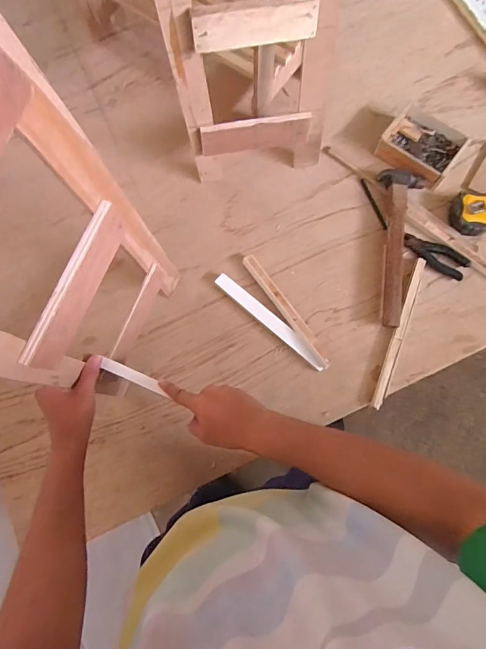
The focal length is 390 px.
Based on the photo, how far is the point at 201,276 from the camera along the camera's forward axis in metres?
0.745

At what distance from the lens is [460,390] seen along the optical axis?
1389 mm

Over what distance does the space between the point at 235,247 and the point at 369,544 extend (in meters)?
0.555

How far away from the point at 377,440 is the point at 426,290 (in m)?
0.814

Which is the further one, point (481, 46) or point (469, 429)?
point (469, 429)

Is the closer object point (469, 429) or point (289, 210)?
point (289, 210)

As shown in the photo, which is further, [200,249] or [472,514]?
[200,249]

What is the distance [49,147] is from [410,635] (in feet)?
1.449

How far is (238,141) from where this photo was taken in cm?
69.0

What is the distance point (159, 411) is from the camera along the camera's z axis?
26.85 inches

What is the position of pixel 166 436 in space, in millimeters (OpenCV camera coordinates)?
(-133, 194, 680)

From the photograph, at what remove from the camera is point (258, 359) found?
0.702 meters

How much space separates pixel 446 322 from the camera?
710mm

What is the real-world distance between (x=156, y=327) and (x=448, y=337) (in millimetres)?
527

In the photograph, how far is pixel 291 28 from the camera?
53.4 centimetres

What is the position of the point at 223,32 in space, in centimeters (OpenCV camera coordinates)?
(-2.6, -39.0, 52.5)

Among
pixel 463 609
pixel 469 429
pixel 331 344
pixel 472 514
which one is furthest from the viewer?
pixel 469 429

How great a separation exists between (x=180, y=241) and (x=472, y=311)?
0.559 metres

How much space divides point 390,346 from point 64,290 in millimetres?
536

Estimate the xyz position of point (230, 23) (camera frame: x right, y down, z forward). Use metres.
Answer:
(-0.017, -0.397, 0.517)

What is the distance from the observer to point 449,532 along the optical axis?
33.7 centimetres

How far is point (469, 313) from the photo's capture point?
28.19 inches

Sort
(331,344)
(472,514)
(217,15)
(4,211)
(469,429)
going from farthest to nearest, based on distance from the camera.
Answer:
(469,429) > (4,211) > (331,344) > (217,15) > (472,514)
